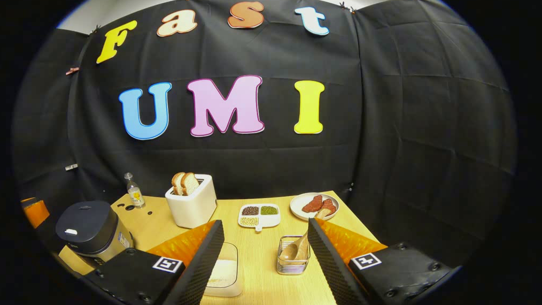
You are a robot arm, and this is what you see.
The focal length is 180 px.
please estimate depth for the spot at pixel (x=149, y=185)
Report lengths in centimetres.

Looks like 76.9 centimetres.

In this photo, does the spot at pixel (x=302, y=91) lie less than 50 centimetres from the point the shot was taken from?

no

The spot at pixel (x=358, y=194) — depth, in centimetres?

Around 99.3 centimetres.

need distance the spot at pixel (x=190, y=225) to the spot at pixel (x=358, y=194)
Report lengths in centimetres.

About 98.4 centimetres apart.

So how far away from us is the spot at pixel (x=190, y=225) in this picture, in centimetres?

51.9 centimetres, roughly.

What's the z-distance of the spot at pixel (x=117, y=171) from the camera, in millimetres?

Maybe 674 millimetres.

